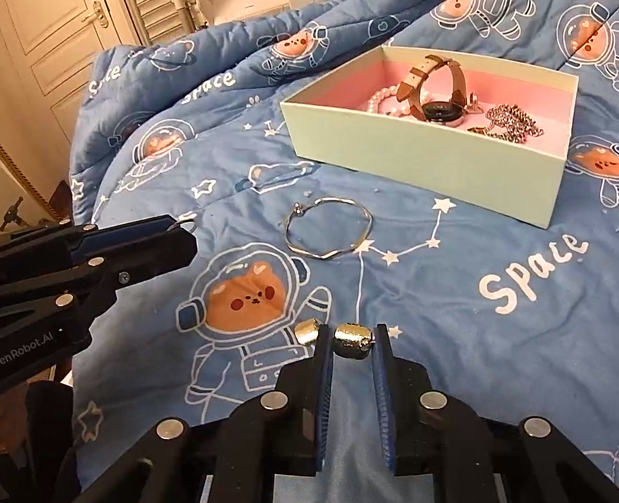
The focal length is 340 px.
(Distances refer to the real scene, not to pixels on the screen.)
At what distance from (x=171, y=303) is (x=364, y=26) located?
347 mm

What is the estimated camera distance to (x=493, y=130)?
23.6 centimetres

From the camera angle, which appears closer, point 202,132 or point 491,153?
point 491,153

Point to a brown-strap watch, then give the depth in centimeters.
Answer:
(435, 88), 29.0 centimeters

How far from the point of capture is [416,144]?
0.18m

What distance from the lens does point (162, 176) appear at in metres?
0.29

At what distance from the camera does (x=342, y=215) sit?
20.8cm

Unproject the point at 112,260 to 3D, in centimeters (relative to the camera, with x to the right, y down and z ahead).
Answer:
(-8.1, 0.4, 12.3)

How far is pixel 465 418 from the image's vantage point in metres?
0.07

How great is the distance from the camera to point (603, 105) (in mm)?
211

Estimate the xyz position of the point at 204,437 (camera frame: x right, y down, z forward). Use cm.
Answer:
(-2.7, 4.5, 7.3)

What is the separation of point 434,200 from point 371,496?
0.16 meters

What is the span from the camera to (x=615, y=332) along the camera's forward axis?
10.9cm

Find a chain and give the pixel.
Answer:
(509, 124)

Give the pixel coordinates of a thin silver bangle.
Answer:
(328,228)

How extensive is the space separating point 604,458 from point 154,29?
1690mm

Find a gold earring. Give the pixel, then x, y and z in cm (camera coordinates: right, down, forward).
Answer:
(351,339), at (1.4, 3.1, 11.6)

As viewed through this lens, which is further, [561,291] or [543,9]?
[543,9]

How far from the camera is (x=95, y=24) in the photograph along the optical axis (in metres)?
1.40

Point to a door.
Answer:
(51,3)

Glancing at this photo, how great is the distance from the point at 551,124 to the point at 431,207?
0.16m
